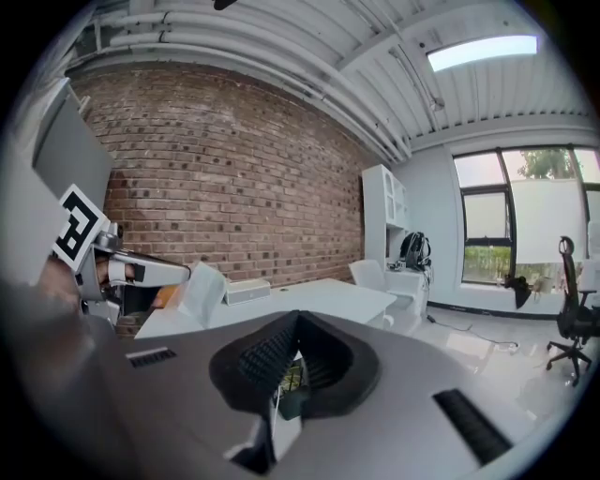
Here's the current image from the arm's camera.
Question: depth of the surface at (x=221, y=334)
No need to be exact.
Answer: approx. 0.07 metres

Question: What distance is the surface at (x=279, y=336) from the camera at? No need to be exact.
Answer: approx. 0.08 metres

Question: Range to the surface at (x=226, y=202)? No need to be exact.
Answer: approx. 0.77 metres

